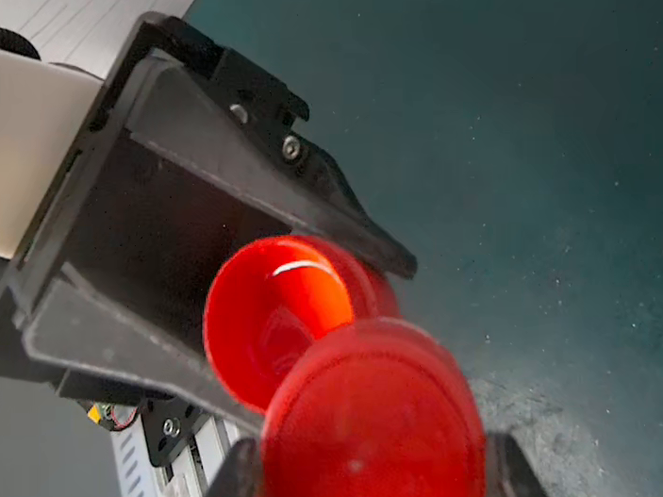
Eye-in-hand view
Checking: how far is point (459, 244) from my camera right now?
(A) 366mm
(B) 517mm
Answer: A
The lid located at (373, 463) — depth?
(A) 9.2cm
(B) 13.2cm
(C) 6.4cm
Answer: A
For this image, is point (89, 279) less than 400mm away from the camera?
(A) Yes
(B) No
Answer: A
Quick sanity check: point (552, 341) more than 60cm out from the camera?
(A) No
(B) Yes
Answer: A
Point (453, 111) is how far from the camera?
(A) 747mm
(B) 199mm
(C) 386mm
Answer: C
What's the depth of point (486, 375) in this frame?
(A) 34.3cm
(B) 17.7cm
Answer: A
